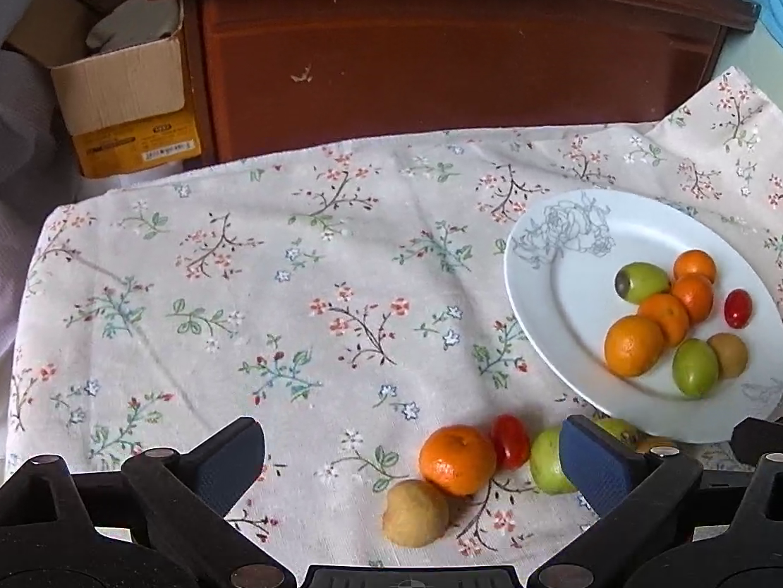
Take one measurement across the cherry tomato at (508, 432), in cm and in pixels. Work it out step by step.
Physical span ≈ 2.6 cm
Edge pixels: (503, 413), (518, 467)
Span in pixels = √((518 - 503)² + (467 - 413)²) = 56 px
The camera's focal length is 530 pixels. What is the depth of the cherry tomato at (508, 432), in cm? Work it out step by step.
Depth = focal length · physical span / span in pixels = 530 · 2.6 / 56 = 24.6 cm
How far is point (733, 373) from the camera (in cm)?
26.7
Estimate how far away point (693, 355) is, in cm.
26.1
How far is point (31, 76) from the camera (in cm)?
34.5
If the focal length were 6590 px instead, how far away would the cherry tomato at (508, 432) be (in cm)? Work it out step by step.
Depth = focal length · physical span / span in pixels = 6590 · 2.6 / 56 = 306.0 cm
